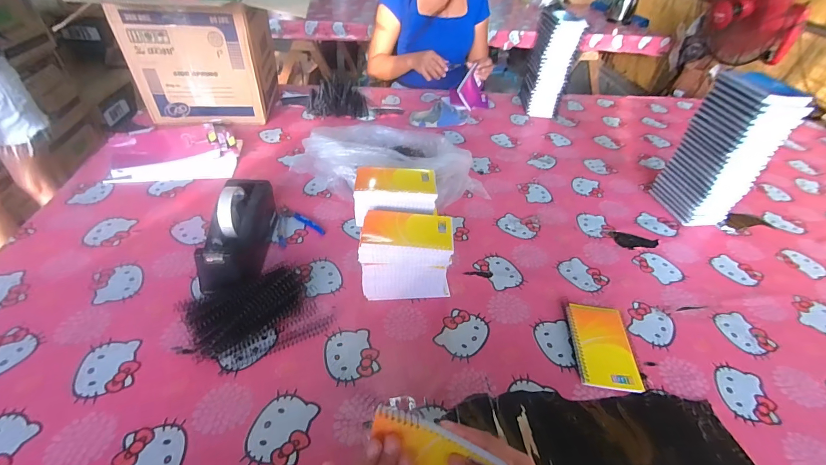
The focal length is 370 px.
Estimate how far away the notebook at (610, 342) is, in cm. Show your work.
Edge pixels: (567, 303), (644, 391)
Real size ≈ 17.5 cm
Size in the image = √((644 − 567)² + (391 − 303)²) = 117 px
Distance from the camera = focal length × real size / size in the image = 370 × 17.5 / 117 = 55.3 cm
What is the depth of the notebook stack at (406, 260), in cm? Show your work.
Edge pixels: (357, 252), (454, 252)
Real size ≈ 15.3 cm
Size in the image = 454 − 357 = 97 px
Distance from the camera = focal length × real size / size in the image = 370 × 15.3 / 97 = 58.4 cm
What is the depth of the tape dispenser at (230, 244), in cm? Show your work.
Edge pixels: (249, 179), (211, 293)
Real size ≈ 20.0 cm
Size in the image = √((249 − 211)² + (293 − 179)²) = 120 px
Distance from the camera = focal length × real size / size in the image = 370 × 20.0 / 120 = 61.7 cm
